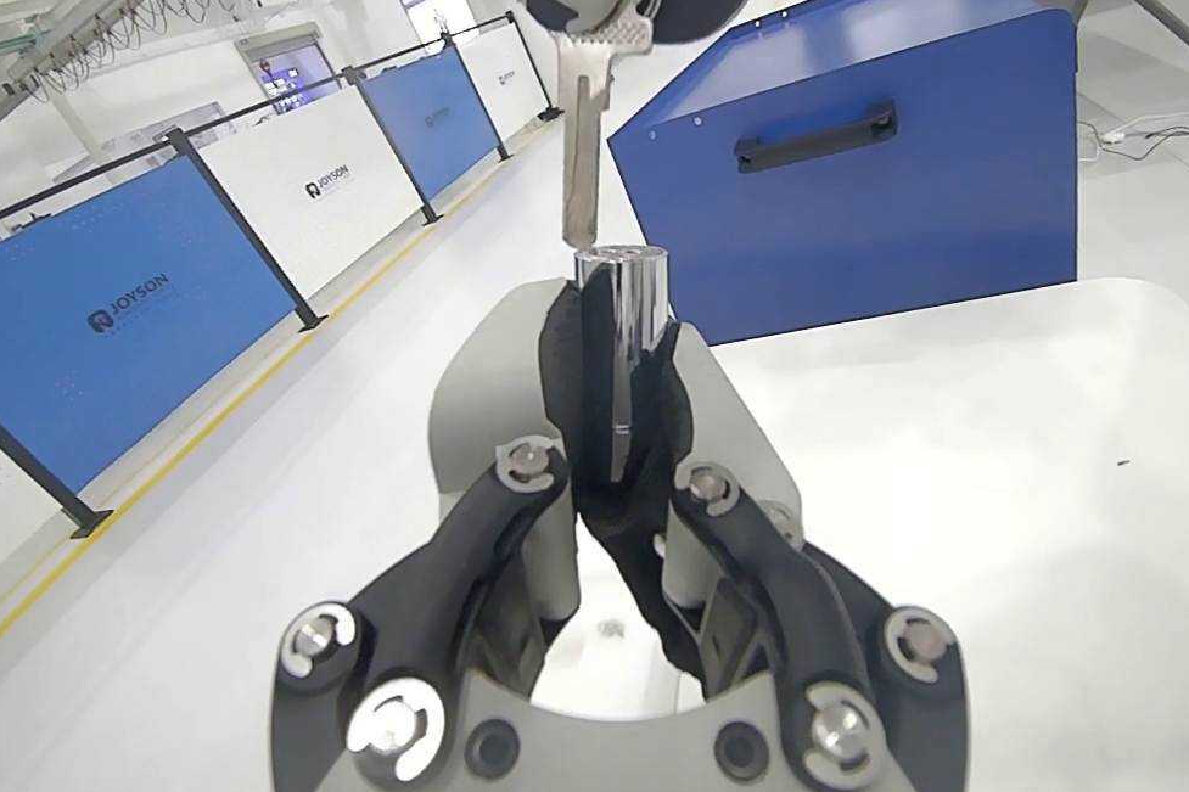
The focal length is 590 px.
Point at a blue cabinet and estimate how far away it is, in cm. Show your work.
Location: (853, 149)
Opposite edges: (626, 187), (1074, 104)
Apparent size = sqrt((1074 - 626)**2 + (187 - 104)**2) = 456 px
Real size ~ 40.3 cm
Distance = focal length * real size / apparent size = 590 * 40.3 / 456 = 52.1 cm
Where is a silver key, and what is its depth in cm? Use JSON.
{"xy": [577, 139], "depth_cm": 12.1}
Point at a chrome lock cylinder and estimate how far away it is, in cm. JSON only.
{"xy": [624, 320], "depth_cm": 12.2}
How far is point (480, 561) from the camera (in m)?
0.079
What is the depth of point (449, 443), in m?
0.101
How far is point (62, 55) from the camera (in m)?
4.551
